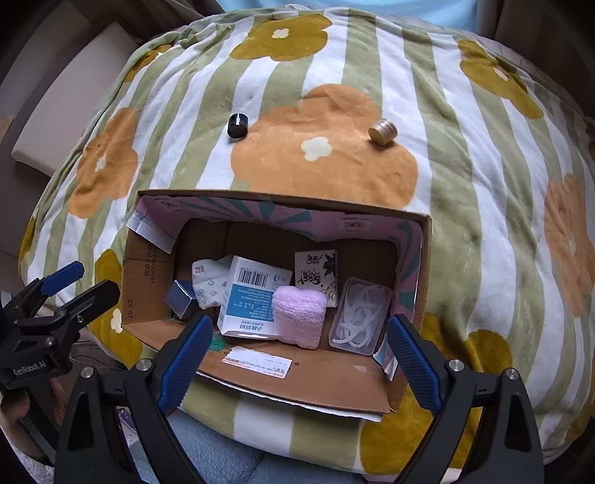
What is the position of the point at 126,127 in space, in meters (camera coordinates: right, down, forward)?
(-0.353, -0.254, 0.330)

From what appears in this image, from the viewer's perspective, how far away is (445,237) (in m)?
0.219

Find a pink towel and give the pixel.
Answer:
[299, 316]

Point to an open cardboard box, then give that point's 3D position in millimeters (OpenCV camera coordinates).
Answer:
(297, 375), at (2, 98, 160)

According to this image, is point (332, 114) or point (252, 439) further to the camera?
point (332, 114)

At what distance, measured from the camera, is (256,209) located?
8.09 inches

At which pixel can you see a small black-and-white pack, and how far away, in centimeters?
(316, 271), 22.9 centimeters

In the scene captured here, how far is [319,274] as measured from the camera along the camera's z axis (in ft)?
0.744

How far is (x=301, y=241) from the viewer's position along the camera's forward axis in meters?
0.250

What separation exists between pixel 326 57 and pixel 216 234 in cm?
37.0

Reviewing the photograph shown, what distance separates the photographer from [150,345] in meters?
0.171

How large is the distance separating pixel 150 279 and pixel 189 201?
10.9 centimetres

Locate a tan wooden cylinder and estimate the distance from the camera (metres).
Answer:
(382, 131), 0.248 metres

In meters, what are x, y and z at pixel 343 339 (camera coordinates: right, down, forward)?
(0.047, 0.088, 0.212)

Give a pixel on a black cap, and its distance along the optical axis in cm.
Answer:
[236, 125], 30.1 cm

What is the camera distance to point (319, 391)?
5.47 inches

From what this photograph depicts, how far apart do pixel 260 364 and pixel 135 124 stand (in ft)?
1.585

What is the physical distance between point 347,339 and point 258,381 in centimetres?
10.1

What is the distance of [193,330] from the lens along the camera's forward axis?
91 mm

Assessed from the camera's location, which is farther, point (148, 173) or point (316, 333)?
point (148, 173)

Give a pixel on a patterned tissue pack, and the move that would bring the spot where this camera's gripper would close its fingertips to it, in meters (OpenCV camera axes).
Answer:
(210, 282), offset (-0.091, -0.001, 0.104)

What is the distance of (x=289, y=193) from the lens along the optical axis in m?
0.273
